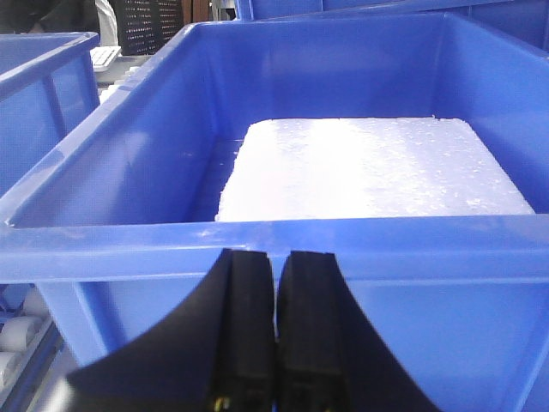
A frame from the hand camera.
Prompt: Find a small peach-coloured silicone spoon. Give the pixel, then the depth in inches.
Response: There isn't a small peach-coloured silicone spoon in this view.

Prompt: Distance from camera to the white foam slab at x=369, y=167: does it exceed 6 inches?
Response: Yep

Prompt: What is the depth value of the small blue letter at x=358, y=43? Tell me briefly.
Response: No small blue letter in view, so I can't say.

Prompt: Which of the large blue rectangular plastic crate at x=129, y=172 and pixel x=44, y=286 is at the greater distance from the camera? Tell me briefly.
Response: The large blue rectangular plastic crate at x=129, y=172, it's more distant.

